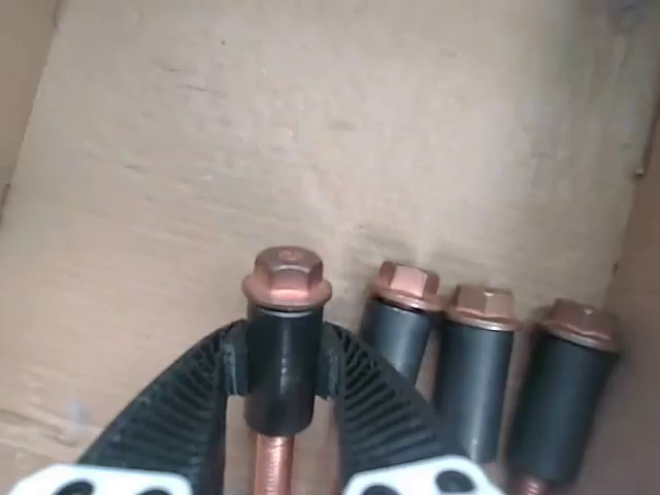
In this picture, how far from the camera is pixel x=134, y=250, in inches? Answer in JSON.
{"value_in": 5.8}
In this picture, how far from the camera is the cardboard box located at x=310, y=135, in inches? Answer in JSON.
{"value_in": 5.7}
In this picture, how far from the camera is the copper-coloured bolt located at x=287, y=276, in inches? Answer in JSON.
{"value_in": 4.2}
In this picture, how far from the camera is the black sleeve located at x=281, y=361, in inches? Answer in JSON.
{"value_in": 4.4}
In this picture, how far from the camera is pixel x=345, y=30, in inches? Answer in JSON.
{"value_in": 5.7}
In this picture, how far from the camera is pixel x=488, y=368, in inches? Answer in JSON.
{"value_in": 4.9}
